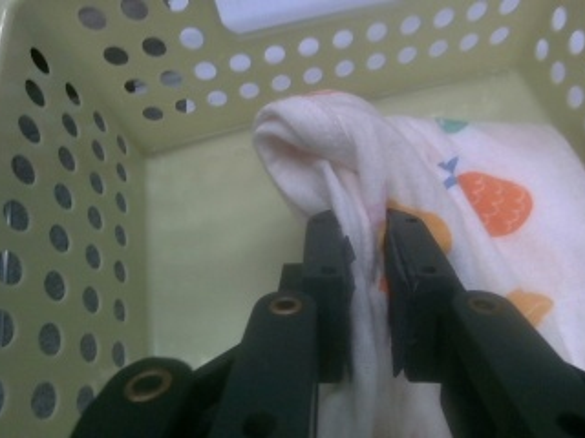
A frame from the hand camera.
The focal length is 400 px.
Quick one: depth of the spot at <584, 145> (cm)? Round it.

roughly 16cm

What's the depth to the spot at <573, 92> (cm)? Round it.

roughly 16cm

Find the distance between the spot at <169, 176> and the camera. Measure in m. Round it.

roughly 0.19m

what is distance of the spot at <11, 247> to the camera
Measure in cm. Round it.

roughly 11cm

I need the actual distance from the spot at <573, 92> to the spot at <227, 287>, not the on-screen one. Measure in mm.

roughly 166mm

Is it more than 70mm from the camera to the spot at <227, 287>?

yes

